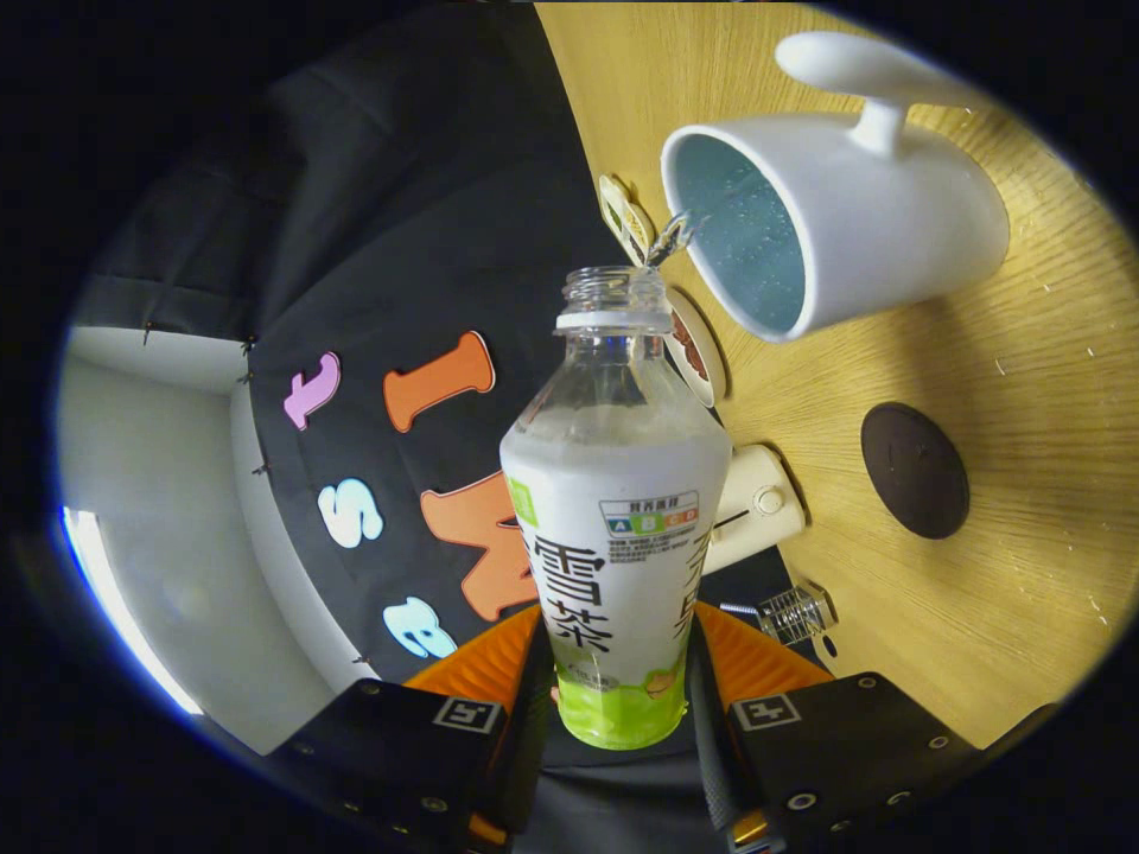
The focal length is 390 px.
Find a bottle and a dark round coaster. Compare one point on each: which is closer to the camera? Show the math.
Bottle: at (617, 446), depth ≈ 7.7 cm
Dark round coaster: at (912, 460), depth ≈ 17.9 cm
Compare the depths: 7.7 < 17.9
Closer to the camera: bottle
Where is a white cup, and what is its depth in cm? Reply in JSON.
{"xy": [860, 227], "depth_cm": 5.6}
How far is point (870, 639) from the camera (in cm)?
33.2
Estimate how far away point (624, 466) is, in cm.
7.5
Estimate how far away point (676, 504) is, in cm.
8.1
